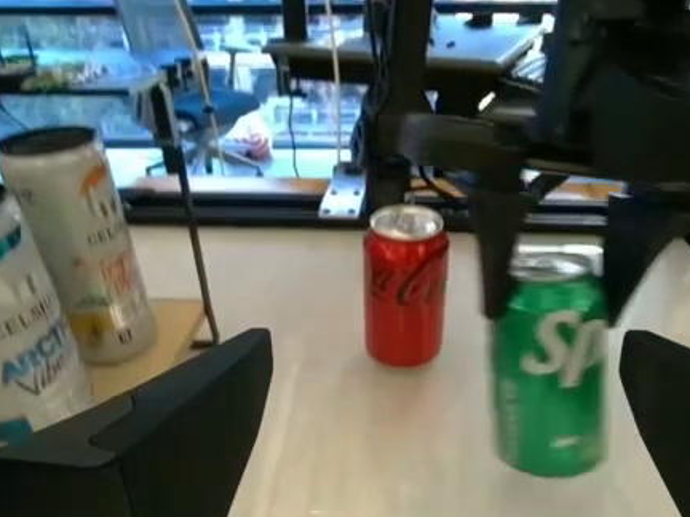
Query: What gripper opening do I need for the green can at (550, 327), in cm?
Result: Approximately 5.6 cm
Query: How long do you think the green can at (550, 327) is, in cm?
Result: Approximately 11.9 cm
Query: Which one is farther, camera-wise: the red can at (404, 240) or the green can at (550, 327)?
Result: The red can
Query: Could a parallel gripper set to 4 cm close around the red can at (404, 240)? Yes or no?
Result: No
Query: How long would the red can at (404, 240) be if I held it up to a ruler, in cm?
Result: Approximately 13.2 cm
